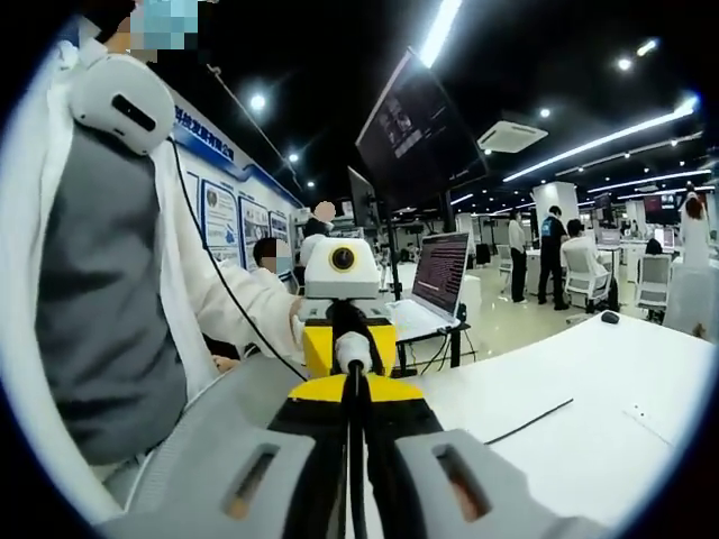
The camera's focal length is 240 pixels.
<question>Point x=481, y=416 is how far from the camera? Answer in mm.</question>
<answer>384 millimeters.</answer>
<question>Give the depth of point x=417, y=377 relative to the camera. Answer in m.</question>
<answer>0.60 meters.</answer>
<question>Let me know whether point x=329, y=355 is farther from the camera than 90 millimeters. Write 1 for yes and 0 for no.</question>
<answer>1</answer>
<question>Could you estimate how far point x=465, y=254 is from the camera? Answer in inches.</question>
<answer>22 inches.</answer>
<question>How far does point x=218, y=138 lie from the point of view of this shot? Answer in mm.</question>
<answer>2068 millimeters.</answer>
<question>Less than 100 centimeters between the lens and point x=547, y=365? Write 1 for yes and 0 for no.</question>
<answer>1</answer>
